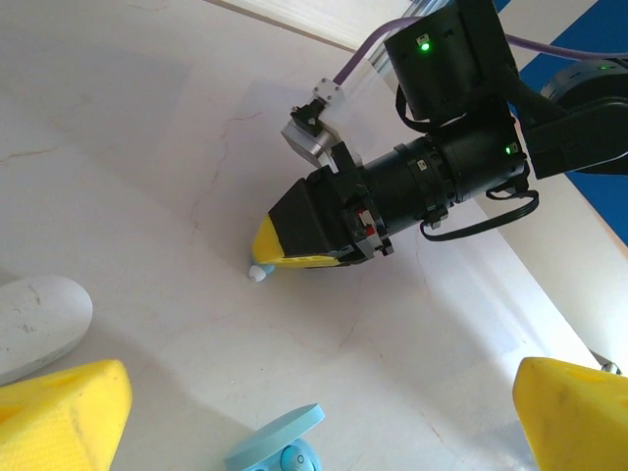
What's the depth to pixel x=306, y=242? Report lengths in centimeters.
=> approximately 27.2 centimeters
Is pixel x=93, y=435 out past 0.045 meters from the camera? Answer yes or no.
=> yes
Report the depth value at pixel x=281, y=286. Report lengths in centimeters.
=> approximately 31.2 centimeters
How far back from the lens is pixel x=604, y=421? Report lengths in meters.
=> approximately 0.065 meters
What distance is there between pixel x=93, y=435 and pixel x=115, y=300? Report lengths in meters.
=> approximately 0.165 meters
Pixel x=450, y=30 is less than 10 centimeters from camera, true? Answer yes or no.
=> no
